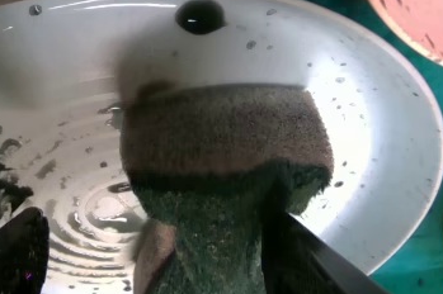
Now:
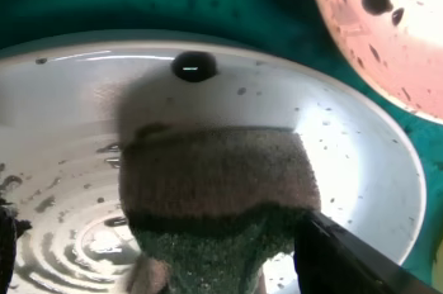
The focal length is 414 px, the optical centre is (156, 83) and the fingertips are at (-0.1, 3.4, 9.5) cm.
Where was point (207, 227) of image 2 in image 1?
[212, 184]
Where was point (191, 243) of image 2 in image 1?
[195, 202]
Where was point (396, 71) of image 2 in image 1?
[419, 17]
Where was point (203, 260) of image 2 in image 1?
[209, 219]
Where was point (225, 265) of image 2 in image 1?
[232, 225]
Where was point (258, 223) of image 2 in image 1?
[267, 180]
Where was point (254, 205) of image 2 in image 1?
[263, 162]
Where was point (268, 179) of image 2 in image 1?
[278, 136]
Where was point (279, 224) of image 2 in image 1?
[290, 181]
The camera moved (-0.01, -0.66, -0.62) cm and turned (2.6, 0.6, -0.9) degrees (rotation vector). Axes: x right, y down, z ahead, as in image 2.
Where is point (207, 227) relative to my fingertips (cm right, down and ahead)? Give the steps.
Match in image 1: (212, 184)
Lens distortion: small
Without the rotation = (212, 184) rotated by (-2.6, -0.6, 0.9) degrees = (206, 205)
Shift in y = 205 - 227 = -22 px
Pixels from centre = 205 - 83 = 122 px
Depth = (focal length · move down - pixels from centre · move ahead) / shift = (414 · (-0.66) - 122 · (-0.62)) / (-22) = (-273.24 - (-75.64)) / (-22) = -197.6 / (-22) = 9.0 cm
Right of the camera = (x - centre x) · depth / focal length = (207 - 156) · 9.0 / 414 = 1.1 cm
Down from the camera = (y - centre y) · depth / focal length = (227 - 83) · 9.0 / 414 = 3.1 cm
From the fingertips = (right, down, depth) - fingertips = (1.1, 3.1, 9.0) - (-0.1, 3.4, 9.5) = (1.2, -0.3, -0.5) cm
Between the fingers? yes
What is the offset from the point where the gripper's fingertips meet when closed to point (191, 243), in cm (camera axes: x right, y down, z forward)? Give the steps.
Match in image 1: (195, 202)
Lens distortion: small
Without the rotation = (195, 202) rotated by (-2.6, -0.6, 0.9) degrees = (189, 223)
Shift in y = 223 - 243 = -20 px
Pixels from centre = 223 - 83 = 140 px
Depth = (focal length · move down - pixels from centre · move ahead) / shift = (414 · (-0.66) - 140 · (-0.62)) / (-20) = (-273.24 - (-86.8)) / (-20) = -186.44 / (-20) = 9.3 cm
Right of the camera = (x - centre x) · depth / focal length = (191 - 156) · 9.3 / 414 = 0.8 cm
Down from the camera = (y - centre y) · depth / focal length = (243 - 83) · 9.3 / 414 = 3.6 cm
From the fingertips = (right, down, depth) - fingertips = (0.8, 3.6, 9.3) - (-0.1, 3.4, 9.5) = (0.9, 0.2, -0.2) cm
Between the fingers? yes
